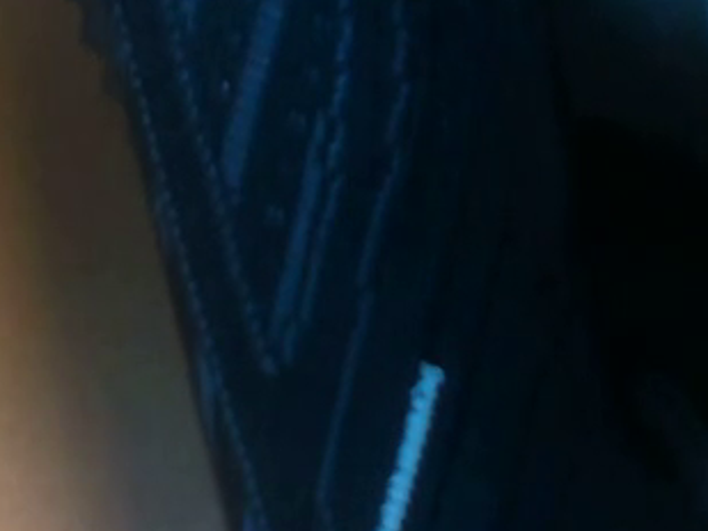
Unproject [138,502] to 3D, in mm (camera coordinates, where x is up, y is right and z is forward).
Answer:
(-38, -35, 218)

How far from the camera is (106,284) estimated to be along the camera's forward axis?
0.219 metres

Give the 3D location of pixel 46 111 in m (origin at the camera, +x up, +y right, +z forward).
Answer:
(0.024, -0.049, 0.219)

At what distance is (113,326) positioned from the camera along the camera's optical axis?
0.219 meters

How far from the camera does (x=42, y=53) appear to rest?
0.219 m

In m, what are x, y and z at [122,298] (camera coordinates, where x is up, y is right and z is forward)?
(-0.005, -0.037, 0.220)

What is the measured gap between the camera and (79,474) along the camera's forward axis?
216mm

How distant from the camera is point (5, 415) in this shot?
8.44 inches

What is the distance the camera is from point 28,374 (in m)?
0.216

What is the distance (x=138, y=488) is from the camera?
21.8 centimetres

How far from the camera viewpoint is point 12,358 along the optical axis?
21.6cm

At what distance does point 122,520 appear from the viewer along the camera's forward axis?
21.7cm
